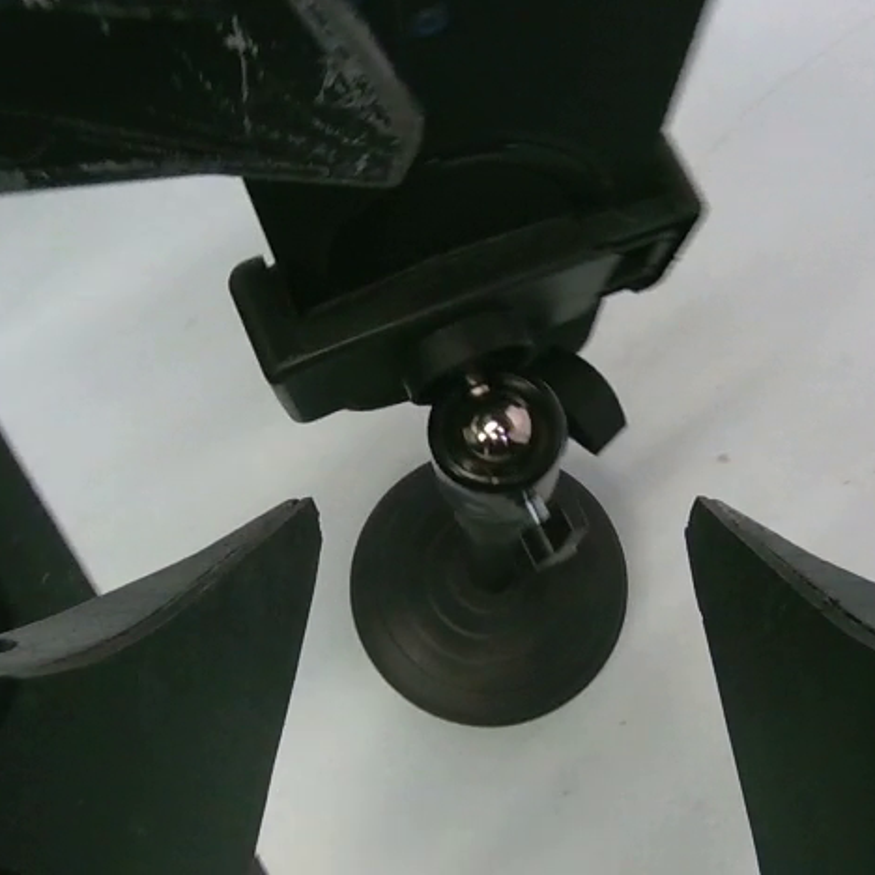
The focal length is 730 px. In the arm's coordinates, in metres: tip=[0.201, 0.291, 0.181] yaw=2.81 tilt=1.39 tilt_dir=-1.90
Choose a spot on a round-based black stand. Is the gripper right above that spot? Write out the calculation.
Round-based black stand: at (479, 642)
Going straight down, the gripper lands at: (501, 514)
Gap right in the image ≈ -0.010 m
Gap up in the image ≈ 0.010 m (as if seen from straight overhead; perspective puts the point's pixel below the landing spot)
Image right, in the arm's axes = (cos(yaw), sin(yaw)) = (cos(2.81), sin(2.81)) = (-0.946, 0.326)
Image up, in the arm's axes = (-sin(yaw), cos(yaw)) = (-0.326, -0.946)
Move = gap right × image right + gap up × image up = -0.010 × (-0.946, 0.326) + 0.010 × (-0.326, -0.946) = (0.006, -0.013) m
Goal = tip + move = (0.201, 0.291) + (0.006, -0.013) = (0.207, 0.278) m
Length of the move = √(0.006² + (-0.013)²) = 0.014 m
Lined up (within 0.02 m)? 0.014 < 0.02, so yes
